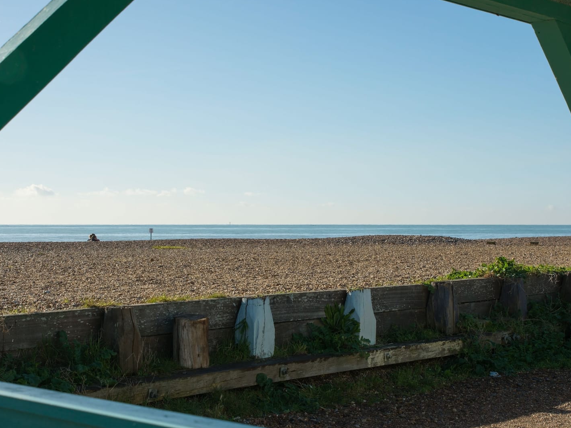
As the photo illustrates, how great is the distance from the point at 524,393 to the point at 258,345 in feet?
9.05

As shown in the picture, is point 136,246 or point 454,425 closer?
point 454,425

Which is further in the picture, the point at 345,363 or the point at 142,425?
the point at 345,363

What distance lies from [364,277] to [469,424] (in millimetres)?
6245

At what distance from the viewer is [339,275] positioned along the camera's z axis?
11428mm

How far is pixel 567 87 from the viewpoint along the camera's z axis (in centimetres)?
338

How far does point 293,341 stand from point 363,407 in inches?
33.6

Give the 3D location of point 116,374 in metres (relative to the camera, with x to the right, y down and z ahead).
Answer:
(-1.28, 1.22, 4.36)

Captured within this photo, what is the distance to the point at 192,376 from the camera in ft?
14.8

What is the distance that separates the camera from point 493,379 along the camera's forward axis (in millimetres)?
5924

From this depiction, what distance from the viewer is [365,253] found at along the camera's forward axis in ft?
61.7

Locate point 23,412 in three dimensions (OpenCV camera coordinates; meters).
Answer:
(-0.53, 0.40, 1.17)

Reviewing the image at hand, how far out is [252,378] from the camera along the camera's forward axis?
4777mm

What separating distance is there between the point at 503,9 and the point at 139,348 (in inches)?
138

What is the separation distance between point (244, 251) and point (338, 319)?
1479 centimetres

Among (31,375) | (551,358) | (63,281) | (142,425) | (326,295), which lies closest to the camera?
(142,425)

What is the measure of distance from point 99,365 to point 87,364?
0.08 m

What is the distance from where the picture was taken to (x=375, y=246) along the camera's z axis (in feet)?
76.7

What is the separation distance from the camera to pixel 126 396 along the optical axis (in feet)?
13.8

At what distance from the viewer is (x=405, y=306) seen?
6.09 meters

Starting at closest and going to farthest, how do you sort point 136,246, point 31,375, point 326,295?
point 31,375 → point 326,295 → point 136,246

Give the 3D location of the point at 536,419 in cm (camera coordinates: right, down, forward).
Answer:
(218, 179, 488)

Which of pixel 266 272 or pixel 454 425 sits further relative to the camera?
pixel 266 272
